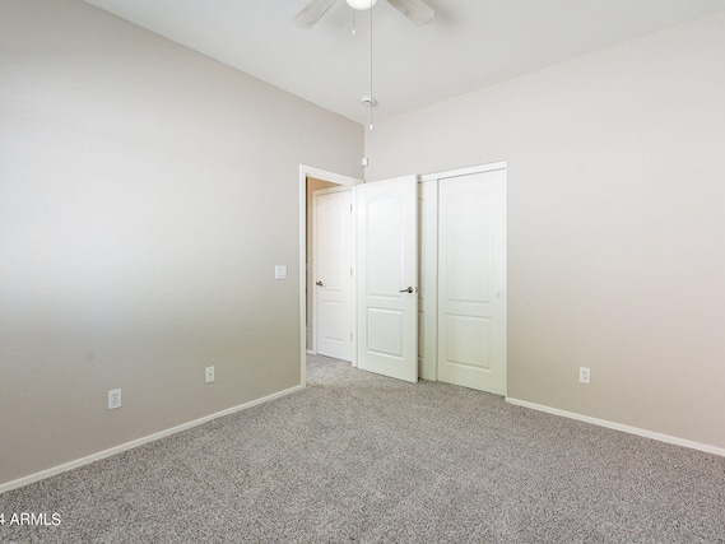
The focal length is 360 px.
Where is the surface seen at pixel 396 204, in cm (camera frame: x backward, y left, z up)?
(-371, -36, 69)

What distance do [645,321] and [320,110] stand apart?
330 cm

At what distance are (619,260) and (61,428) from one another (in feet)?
12.2

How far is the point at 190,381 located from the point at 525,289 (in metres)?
2.72

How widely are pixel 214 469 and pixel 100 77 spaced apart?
96.6 inches

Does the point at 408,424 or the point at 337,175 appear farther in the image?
the point at 337,175

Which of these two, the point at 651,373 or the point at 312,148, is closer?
the point at 651,373

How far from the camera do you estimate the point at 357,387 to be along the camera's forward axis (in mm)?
3487

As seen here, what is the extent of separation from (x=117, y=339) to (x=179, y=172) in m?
1.20

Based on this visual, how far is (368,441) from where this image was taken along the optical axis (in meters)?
2.45

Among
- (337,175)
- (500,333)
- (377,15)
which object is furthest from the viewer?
(337,175)

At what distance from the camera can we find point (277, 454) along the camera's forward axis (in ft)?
7.55

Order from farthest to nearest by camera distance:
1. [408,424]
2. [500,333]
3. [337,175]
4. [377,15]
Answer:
[337,175] → [500,333] → [408,424] → [377,15]

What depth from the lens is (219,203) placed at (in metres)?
2.88

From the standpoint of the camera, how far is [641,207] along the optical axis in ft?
7.93

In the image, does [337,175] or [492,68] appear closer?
[492,68]

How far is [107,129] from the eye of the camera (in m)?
2.31

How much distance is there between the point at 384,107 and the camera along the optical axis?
364 cm

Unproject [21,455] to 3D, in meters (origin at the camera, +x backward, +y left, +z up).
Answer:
(-2.04, 1.84, -0.99)

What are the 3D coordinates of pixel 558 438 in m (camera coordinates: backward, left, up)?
(-2.42, -1.34, -1.14)

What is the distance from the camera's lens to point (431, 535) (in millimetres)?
1578

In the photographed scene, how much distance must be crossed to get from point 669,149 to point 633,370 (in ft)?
4.96

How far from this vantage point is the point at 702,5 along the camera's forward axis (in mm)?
2090
